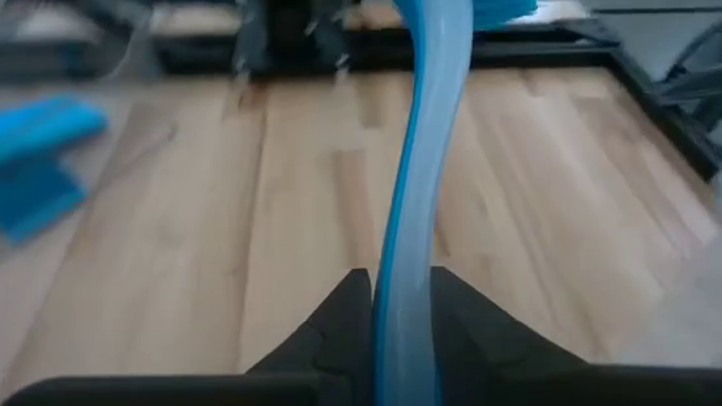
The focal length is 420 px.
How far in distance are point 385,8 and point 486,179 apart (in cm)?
32.6

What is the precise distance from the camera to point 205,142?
1.301ft

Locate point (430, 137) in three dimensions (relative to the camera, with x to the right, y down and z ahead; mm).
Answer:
(17, -16, 106)

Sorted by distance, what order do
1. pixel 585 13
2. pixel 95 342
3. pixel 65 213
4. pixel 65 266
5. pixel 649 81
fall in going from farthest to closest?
pixel 585 13 > pixel 649 81 > pixel 65 213 > pixel 65 266 > pixel 95 342

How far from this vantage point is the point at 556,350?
0.213 ft

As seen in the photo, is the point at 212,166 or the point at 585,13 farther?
the point at 585,13

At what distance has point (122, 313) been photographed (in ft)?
0.91

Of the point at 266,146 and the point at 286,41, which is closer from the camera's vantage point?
the point at 266,146

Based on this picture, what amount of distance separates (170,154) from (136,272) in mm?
128

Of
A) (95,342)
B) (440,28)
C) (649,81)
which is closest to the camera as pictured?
(440,28)

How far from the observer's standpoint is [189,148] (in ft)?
1.28

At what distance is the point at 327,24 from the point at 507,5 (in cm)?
34.2

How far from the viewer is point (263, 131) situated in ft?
1.34

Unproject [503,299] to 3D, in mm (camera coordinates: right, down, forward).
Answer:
(97, 66, 288)

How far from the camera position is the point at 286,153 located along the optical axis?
1.273 feet

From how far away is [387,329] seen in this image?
0.286 feet

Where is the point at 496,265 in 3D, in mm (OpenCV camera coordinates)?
(99, 46, 307)

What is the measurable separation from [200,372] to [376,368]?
207 millimetres

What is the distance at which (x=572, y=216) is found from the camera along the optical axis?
340 mm

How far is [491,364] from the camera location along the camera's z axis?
0.202 ft

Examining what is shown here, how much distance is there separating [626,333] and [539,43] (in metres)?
0.36

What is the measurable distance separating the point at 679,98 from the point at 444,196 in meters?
0.26
